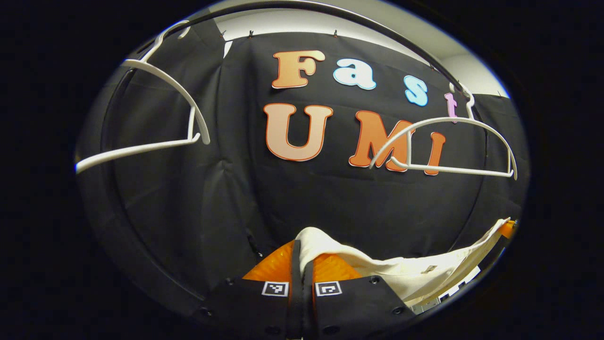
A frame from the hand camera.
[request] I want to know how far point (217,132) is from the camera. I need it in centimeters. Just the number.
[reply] 64.2
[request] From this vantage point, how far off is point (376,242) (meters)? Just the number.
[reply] 0.812
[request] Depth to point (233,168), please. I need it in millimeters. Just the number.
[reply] 746
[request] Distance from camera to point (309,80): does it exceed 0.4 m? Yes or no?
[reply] Yes.
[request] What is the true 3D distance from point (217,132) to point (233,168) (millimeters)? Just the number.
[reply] 230
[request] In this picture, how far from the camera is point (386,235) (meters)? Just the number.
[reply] 0.781
